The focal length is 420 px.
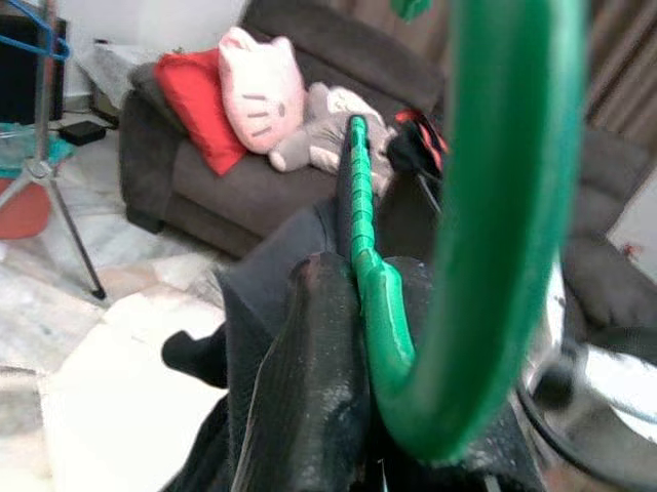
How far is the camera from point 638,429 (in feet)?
0.757

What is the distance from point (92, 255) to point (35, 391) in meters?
0.443

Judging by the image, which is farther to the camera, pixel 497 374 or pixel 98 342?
pixel 98 342

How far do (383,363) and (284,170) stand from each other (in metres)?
1.217

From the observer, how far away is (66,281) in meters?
1.052

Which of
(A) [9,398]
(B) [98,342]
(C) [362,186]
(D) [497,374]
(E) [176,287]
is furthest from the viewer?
(E) [176,287]

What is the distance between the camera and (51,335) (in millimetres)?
921

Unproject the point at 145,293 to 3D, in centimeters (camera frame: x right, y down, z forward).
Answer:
(-50.8, 13.5, 112.2)

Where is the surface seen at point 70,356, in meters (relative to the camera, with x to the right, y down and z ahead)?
(-0.573, 0.247, 0.899)

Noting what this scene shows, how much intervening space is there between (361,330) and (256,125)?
1.171 metres

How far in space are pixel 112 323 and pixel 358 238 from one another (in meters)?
1.080

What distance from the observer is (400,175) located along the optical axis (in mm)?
869

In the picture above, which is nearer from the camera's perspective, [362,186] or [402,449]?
[402,449]

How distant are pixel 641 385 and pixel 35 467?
913 mm

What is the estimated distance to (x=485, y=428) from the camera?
0.184 ft

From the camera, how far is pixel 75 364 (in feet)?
2.922

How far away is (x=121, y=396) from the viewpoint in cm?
88.0

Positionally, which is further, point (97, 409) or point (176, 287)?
point (176, 287)

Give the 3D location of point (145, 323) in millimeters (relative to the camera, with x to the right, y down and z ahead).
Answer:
(-473, 202, 1045)

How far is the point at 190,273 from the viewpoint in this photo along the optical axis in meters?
1.261

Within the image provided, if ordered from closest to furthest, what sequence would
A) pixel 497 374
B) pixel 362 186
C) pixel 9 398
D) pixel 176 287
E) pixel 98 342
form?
1. pixel 497 374
2. pixel 362 186
3. pixel 9 398
4. pixel 98 342
5. pixel 176 287

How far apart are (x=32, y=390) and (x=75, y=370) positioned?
8.1 cm

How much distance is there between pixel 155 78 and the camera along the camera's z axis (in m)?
1.093
